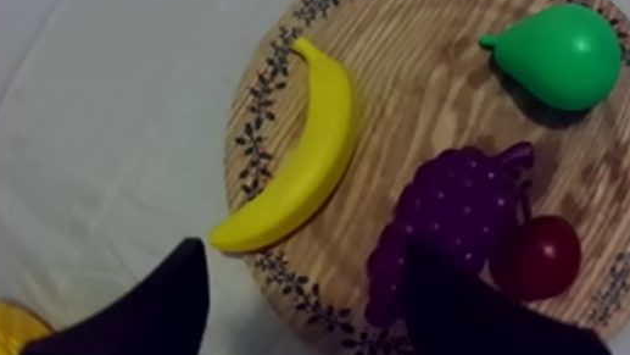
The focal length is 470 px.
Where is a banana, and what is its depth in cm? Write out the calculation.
Position in the image: (274, 214)
Endpoints: (258, 248), (338, 63)
Span in the image = √((338 − 258)² + (248 − 63)²) = 202 px
Physical span ≈ 13.4 cm
Depth = focal length × physical span / span in the image = 470 × 13.4 / 202 = 31.2 cm
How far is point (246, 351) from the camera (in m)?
0.318
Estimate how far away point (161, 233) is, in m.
0.357
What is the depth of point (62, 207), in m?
0.393
